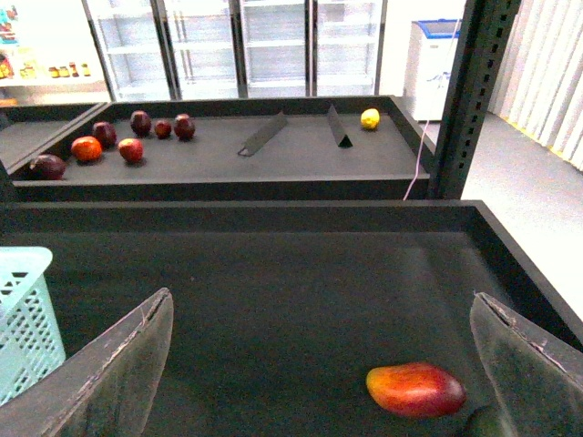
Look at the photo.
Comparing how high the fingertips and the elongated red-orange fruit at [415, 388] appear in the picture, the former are higher.
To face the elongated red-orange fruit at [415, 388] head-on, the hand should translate 0.15 m to the right and 0.34 m down.
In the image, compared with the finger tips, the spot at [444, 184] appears higher.
